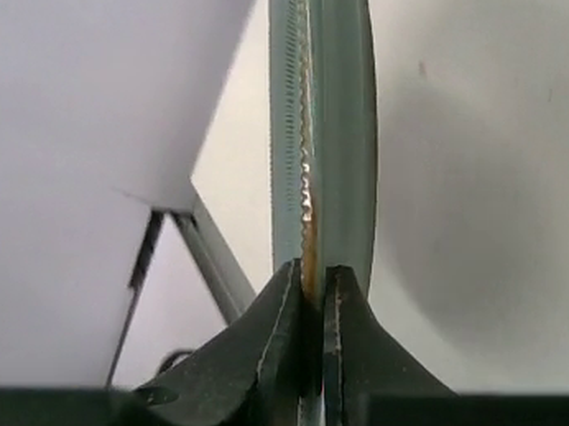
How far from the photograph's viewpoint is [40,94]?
0.584 metres

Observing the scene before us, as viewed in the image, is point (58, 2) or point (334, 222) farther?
point (58, 2)

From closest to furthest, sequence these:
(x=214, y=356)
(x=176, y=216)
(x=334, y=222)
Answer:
(x=214, y=356) < (x=334, y=222) < (x=176, y=216)

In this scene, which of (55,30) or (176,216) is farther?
(176,216)

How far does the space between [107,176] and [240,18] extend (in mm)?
201

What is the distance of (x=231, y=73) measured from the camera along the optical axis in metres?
0.584

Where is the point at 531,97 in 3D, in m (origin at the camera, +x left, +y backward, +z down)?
(-0.114, -0.288, -0.053)

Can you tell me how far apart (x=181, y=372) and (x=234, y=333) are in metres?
0.016

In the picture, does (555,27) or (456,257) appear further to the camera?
(456,257)

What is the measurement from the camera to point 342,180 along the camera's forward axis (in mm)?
147

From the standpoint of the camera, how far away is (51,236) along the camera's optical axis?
0.658 metres

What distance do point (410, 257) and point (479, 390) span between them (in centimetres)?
8.2

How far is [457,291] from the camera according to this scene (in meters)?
0.313

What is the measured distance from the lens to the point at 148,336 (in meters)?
0.670

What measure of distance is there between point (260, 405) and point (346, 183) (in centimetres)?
8.2

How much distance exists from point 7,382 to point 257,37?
468 millimetres

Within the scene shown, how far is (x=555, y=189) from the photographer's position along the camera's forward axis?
0.887ft

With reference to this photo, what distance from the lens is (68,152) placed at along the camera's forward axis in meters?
0.621

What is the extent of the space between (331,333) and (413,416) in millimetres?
69

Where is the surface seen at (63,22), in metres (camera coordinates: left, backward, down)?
(0.186, -0.561, -0.162)

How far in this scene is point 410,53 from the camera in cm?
36.8

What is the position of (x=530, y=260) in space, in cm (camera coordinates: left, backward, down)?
(-10.9, -27.7, 2.1)

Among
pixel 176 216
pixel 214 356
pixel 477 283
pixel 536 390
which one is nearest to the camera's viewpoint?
pixel 214 356
